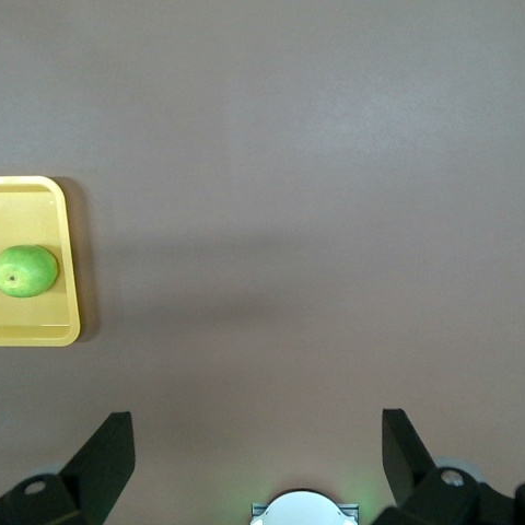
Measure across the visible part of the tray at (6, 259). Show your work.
Physical size ≈ 26.4 cm
Edges: (6, 176), (6, 345)
Size in pixels = 345 - 176 = 169 px
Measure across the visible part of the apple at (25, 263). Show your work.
Physical size ≈ 7.5 cm
Edges: (25, 245), (25, 296)
Size in pixels = 296 - 245 = 51 px
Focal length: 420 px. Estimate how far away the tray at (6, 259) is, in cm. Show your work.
Depth = focal length * physical size / size in pixels = 420 * 26.4 / 169 = 65.6 cm
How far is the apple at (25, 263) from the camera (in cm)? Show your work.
Depth = focal length * physical size / size in pixels = 420 * 7.5 / 51 = 61.8 cm
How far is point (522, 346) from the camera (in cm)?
64.9
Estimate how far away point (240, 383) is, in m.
0.689
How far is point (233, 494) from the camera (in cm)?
73.7
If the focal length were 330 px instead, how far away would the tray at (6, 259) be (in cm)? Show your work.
Depth = focal length * physical size / size in pixels = 330 * 26.4 / 169 = 51.6 cm
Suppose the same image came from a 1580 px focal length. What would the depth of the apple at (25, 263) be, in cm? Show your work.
Depth = focal length * physical size / size in pixels = 1580 * 7.5 / 51 = 232.4 cm
